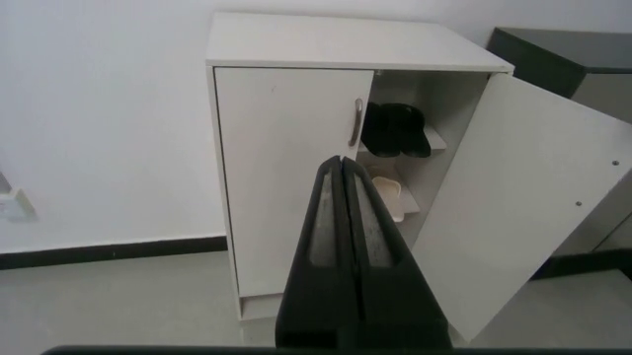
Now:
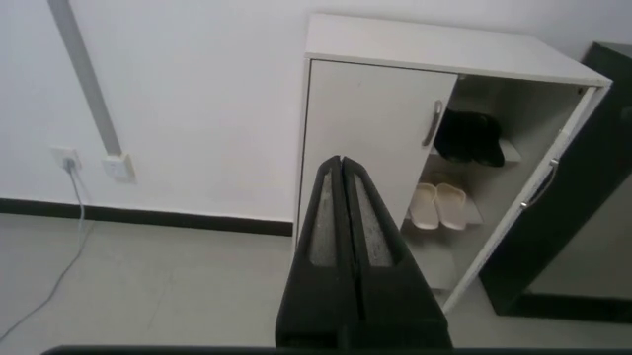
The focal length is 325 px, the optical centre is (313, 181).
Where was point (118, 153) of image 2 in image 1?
[7, 190]
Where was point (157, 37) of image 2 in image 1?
[30, 49]
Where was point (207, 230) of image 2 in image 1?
[137, 258]
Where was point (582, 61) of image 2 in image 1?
[487, 47]
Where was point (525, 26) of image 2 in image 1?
[434, 15]
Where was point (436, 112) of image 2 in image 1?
[358, 110]
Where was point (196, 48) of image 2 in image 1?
[84, 59]
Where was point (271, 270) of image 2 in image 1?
[214, 291]
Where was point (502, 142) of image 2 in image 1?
[427, 131]
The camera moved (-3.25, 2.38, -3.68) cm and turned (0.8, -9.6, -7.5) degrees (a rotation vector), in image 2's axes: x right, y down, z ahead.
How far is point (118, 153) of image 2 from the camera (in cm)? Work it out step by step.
Match in image 1: (7, 190)
Lens distortion: small
Without the rotation = (7, 190) rotated by (-0.8, 9.6, 7.5) degrees = (97, 161)
Shift in x = 97 - 118 = -21 px
Pixels from centre = 97 - 313 = -216 px
Depth = (focal length × move right - pixels from centre × move ahead) / shift = (325 × (-3.25) - (-216) × (-3.68)) / (-21) = (-1056.25 - 794.88) / (-21) = -1851.13 / (-21) = 88.1 cm
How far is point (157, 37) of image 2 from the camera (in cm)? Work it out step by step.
Match in image 1: (30, 49)
Lens distortion: small
Without the rotation = (30, 49) rotated by (-0.8, 9.6, 7.5) degrees = (132, 40)
Shift in x = 132 - 157 = -25 px
Pixels from centre = 132 - 313 = -181 px
Depth = (focal length × move right - pixels from centre × move ahead) / shift = (325 × (-3.25) - (-181) × (-3.68)) / (-25) = (-1056.25 - 666.08) / (-25) = -1722.33 / (-25) = 68.9 cm
